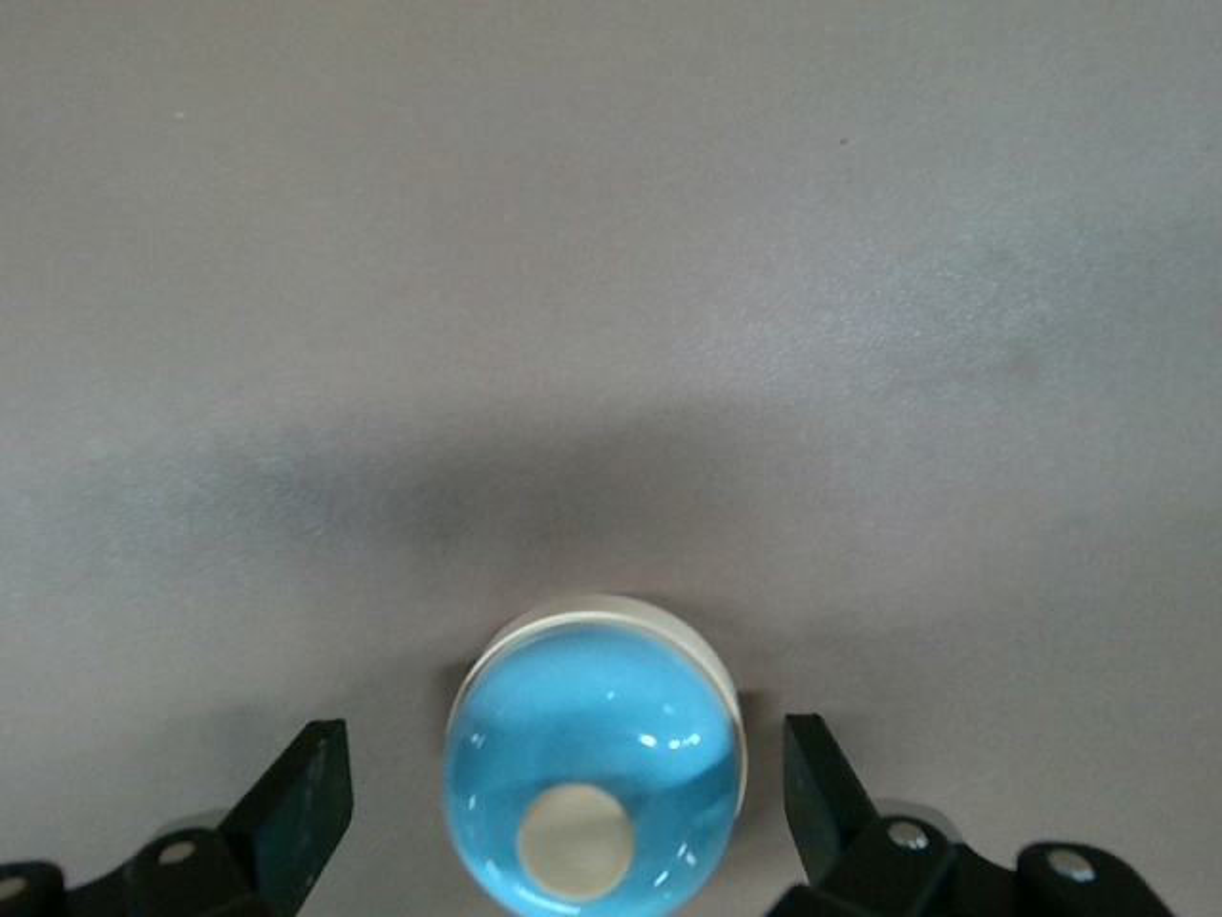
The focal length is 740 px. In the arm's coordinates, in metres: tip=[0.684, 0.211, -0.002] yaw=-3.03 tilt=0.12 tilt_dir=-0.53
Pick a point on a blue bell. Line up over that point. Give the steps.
Blue bell: at (596, 772)
Where the gripper would land: (566, 730)
Gap right in the image ≈ 0.011 m
Gap up in the image ≈ 0.009 m, after correcting for the viewing angle (in raw pixels, the point is below the landing spot)
Image right, in the arm's axes = (cos(yaw), sin(yaw)) = (cos(-3.03), sin(-3.03)) = (-0.994, -0.111)
Image up, in the arm's axes = (-sin(yaw), cos(yaw)) = (0.111, -0.994)
Move = gap right · image right + gap up · image up = 0.011 · (-0.994, -0.111) + 0.009 · (0.111, -0.994) = (-0.010, -0.010) m
Target = tip + move = (0.684, 0.211) + (-0.010, -0.010) = (0.674, 0.201) m
Length of the move = √((-0.010)² + (-0.010)²) = 0.014 m
Lined up before the move (within 0.02 m)? 0.014 < 0.02, so yes
